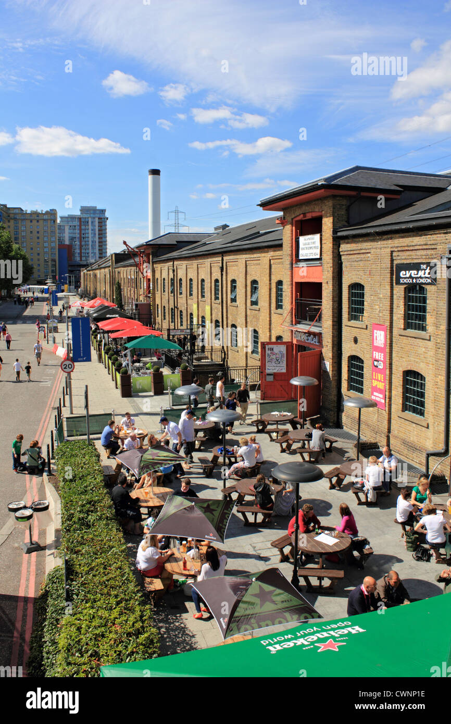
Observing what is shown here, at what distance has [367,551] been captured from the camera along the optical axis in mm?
10258

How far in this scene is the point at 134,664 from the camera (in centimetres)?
506

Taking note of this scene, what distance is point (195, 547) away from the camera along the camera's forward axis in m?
10.2

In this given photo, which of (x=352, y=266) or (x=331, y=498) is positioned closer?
(x=331, y=498)

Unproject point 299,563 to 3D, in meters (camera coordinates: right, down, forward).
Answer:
(1.47, 3.99, 10.50)

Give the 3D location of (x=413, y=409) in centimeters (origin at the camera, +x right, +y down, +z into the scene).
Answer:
(566, 142, 1598)

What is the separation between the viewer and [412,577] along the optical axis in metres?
9.91

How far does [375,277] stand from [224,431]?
737 centimetres

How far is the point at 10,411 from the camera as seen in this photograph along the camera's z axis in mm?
25250

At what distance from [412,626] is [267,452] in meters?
12.1

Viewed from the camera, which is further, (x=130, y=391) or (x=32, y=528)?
(x=130, y=391)

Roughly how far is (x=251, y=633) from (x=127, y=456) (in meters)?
6.87

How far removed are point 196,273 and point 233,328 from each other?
30.7 feet

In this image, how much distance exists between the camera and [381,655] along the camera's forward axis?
16.4ft

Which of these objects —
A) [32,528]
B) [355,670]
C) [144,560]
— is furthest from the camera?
[32,528]

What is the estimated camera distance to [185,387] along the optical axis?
19375 mm

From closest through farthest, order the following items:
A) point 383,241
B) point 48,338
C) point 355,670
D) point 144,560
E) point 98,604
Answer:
point 355,670, point 98,604, point 144,560, point 383,241, point 48,338

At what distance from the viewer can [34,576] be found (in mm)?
10859

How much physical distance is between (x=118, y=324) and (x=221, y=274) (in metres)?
7.38

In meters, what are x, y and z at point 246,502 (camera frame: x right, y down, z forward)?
(0.52, 3.56, 13.48)

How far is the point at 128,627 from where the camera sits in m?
6.85

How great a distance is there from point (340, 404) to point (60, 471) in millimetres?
10950

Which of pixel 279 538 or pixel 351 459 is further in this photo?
pixel 351 459
